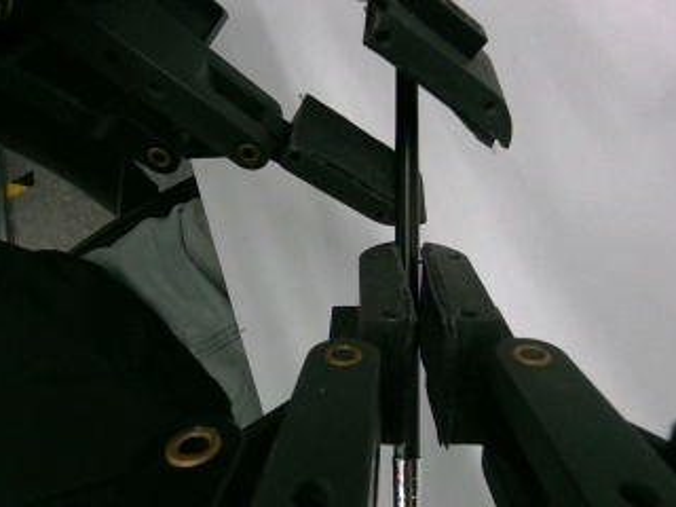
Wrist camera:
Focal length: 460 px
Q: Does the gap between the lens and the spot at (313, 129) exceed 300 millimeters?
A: nope
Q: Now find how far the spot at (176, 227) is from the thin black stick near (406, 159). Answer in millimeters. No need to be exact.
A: around 307 millimeters
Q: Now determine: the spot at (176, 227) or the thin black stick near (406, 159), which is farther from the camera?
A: the spot at (176, 227)
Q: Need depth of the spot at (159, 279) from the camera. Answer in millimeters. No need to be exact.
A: around 346 millimeters
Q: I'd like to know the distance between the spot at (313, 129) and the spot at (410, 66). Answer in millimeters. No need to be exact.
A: around 37 millimeters
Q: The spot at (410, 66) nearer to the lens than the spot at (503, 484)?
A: nope
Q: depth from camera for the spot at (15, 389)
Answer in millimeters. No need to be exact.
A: around 239 millimeters
